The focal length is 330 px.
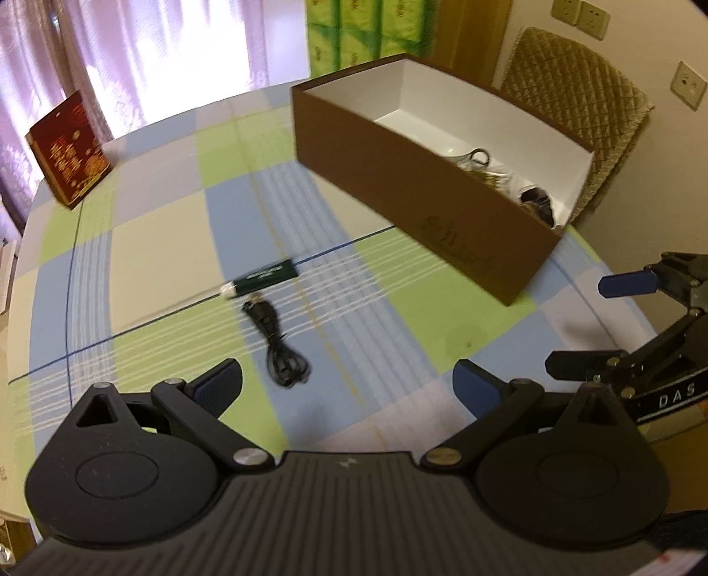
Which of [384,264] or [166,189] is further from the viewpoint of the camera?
[166,189]

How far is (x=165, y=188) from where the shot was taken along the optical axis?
413 millimetres

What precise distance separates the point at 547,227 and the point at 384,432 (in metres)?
0.217

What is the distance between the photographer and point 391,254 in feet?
1.186

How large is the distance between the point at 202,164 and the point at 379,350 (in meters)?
0.374

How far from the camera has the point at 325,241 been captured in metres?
0.368

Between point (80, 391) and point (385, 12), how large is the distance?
0.706 m

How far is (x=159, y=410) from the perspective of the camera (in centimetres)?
7.6

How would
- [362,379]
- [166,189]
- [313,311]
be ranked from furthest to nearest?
[166,189] > [313,311] > [362,379]

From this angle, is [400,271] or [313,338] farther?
[400,271]

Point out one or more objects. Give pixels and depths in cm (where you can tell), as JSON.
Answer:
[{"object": "checked tablecloth", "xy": [146, 248], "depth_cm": 35.3}, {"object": "dark green tube", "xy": [266, 277], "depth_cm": 33.0}, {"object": "black cable", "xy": [281, 350]}]

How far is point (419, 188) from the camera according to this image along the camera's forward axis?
31.6 cm

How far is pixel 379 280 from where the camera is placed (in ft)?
1.120

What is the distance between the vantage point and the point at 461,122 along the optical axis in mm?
472

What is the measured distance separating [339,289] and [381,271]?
0.050 meters

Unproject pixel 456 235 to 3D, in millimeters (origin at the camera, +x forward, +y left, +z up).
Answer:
(317, -110, 46)

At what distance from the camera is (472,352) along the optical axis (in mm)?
297

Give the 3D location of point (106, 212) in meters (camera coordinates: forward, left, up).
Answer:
(0.387, 0.359, 0.103)
